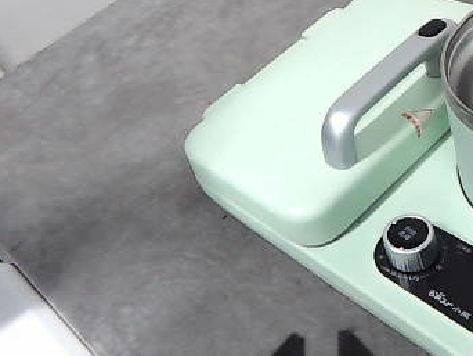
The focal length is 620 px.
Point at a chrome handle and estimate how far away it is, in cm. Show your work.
Pixel: (422, 47)
Opposite edges: (323, 153), (452, 22)
Span in the image = sqrt((452 - 323)**2 + (153 - 22)**2) = 184 px
Real span ~ 13.3 cm
Distance = focal length * real span / span in the image = 620 * 13.3 / 184 = 44.8 cm
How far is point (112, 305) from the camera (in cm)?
52.2
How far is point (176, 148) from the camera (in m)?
0.639
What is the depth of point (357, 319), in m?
0.451
